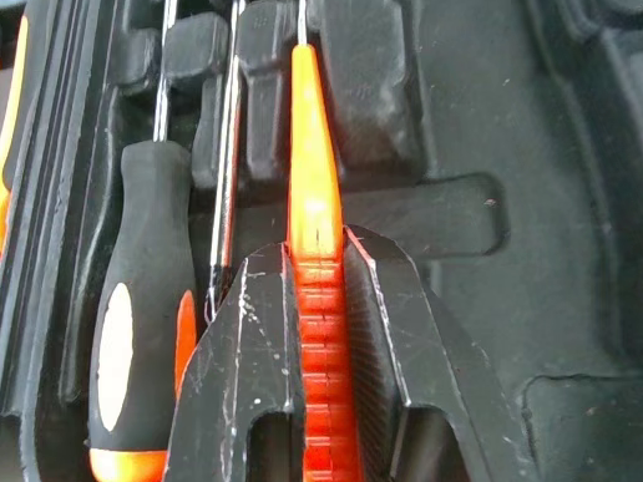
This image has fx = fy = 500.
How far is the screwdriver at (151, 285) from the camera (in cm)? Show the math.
Physical span: about 2.1 cm
Edges: (105, 278), (191, 291)
Span in pixels = sqrt((191 - 105)^2 + (291 - 278)^2) = 87 px
Distance from the camera = focal length * physical span / span in pixels = 500 * 2.1 / 87 = 12.1 cm
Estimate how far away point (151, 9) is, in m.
0.158
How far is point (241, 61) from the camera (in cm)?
12.8
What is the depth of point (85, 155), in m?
0.137
